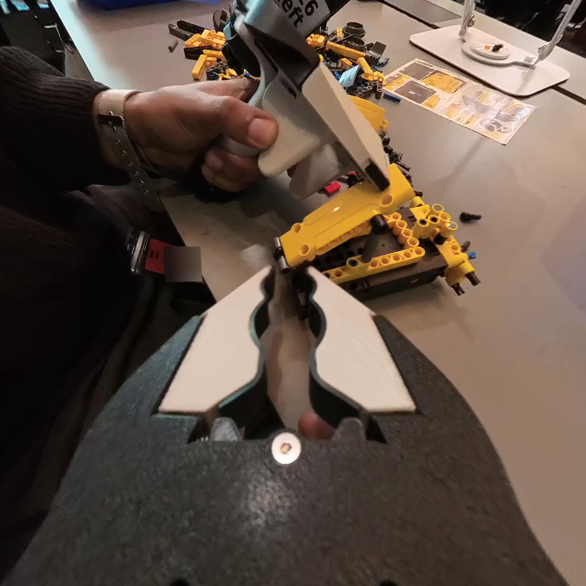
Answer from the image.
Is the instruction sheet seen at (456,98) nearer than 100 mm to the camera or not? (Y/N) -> N
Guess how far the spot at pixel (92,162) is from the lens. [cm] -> about 19.5 cm
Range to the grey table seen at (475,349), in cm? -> about 17.1 cm
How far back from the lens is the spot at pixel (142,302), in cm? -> about 28.7 cm
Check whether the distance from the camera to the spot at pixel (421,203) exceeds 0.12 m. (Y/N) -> Y
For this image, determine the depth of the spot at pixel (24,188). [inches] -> about 7.0 in
